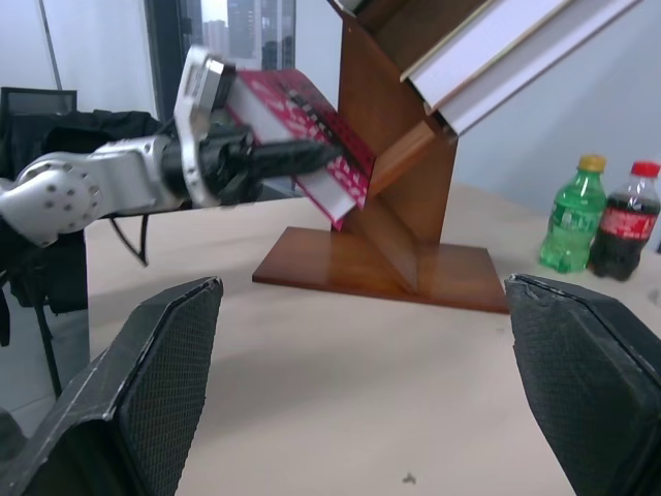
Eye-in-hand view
- point (257, 137) depth estimate: 13.8 inches
- distance point (624, 191) to point (627, 287): 4.7 inches
- deeper of point (559, 39) and point (607, 460): Point (559, 39)
- point (231, 96) observed depth: 13.4 inches
- distance camera to point (627, 287): 19.9 inches
- 3D dist point (502, 47) to point (231, 96): 8.3 inches
